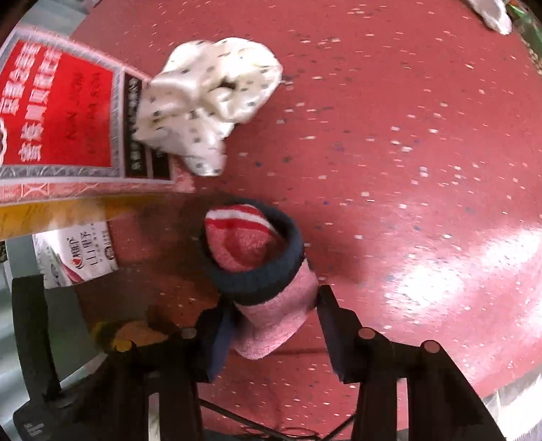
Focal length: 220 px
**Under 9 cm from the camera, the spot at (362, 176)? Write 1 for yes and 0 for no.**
0

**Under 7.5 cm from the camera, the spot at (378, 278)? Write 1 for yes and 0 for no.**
0

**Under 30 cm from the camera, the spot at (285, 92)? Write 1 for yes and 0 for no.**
1

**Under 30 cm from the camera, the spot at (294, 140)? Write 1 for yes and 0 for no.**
1

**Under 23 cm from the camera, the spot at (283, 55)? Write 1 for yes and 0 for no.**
1

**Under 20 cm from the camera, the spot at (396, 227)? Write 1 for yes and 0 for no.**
1

